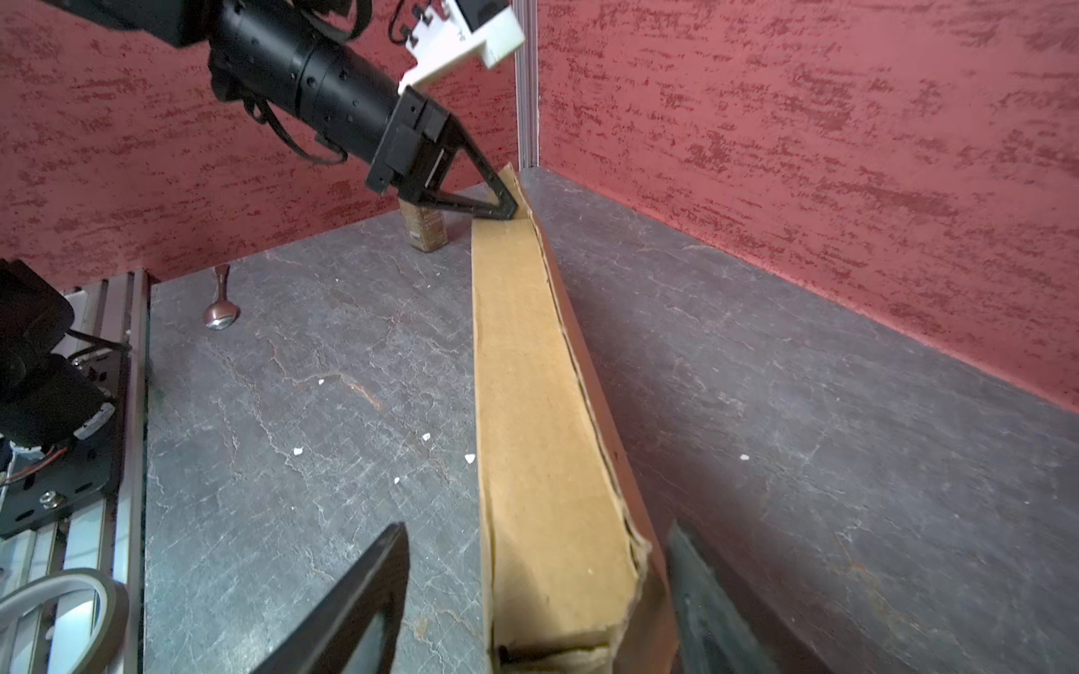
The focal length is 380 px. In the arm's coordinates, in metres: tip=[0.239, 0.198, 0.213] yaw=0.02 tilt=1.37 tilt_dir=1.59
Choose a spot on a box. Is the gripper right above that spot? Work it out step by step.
Box: at (575, 579)
Going straight down, the gripper lands at: (530, 578)
Offset right in the image ≈ 0.013 m
Offset up in the image ≈ 0.000 m
Image right, in the arm's axes = (cos(yaw), sin(yaw)) = (cos(0.02), sin(0.02)) = (1.000, 0.020)
Image up, in the arm's axes = (-sin(yaw), cos(yaw)) = (-0.020, 1.000)
Move = offset right × image right + offset up × image up = 0.013 × (1.000, 0.020) + 0.000 × (-0.020, 1.000) = (0.013, 0.000) m
Goal = tip + move = (0.239, 0.198) + (0.013, 0.000) = (0.252, 0.198) m
Distance to move = √(0.013² + 0.000²) = 0.013 m
Lined up (within 0.02 m)? 0.013 < 0.02, so yes
